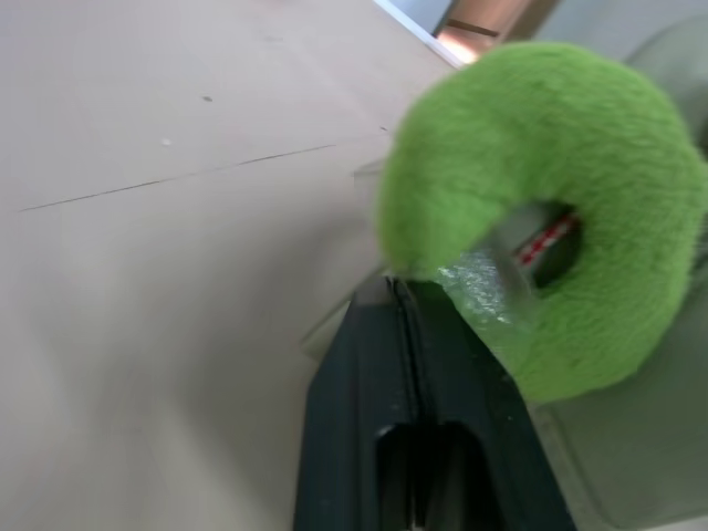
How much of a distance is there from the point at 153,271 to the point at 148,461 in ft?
0.231

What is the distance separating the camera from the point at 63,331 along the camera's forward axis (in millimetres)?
135

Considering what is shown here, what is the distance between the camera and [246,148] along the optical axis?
0.812 ft

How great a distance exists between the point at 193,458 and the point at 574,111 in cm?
13.4

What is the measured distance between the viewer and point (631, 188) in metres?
0.084

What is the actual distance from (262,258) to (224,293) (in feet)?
0.098

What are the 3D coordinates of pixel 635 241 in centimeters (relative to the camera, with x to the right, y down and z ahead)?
(5.6, -0.5, 8.7)

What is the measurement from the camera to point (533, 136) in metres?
0.084

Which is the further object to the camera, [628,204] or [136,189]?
[136,189]

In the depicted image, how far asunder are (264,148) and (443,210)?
0.194 meters

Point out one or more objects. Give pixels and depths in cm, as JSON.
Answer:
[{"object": "green plush keychain", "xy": [574, 210], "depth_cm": 9.1}]

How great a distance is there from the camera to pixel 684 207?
8.4 cm

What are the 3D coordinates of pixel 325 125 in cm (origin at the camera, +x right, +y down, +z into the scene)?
(-2.2, -10.2, 31.5)

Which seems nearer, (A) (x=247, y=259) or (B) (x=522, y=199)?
(B) (x=522, y=199)

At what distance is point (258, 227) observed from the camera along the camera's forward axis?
0.688 ft

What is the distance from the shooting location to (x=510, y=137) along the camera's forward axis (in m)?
0.085

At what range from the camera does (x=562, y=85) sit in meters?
0.082
